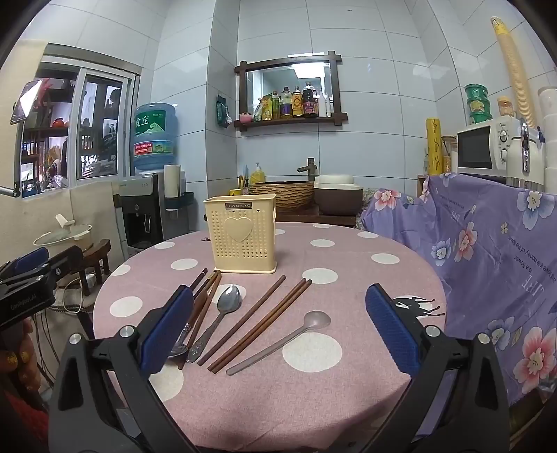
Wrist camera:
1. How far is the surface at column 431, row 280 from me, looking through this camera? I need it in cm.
I'd estimate 33.9 cm.
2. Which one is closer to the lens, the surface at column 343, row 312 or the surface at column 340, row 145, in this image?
The surface at column 343, row 312, by the look of it.
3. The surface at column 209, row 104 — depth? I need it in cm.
Around 107.5 cm.
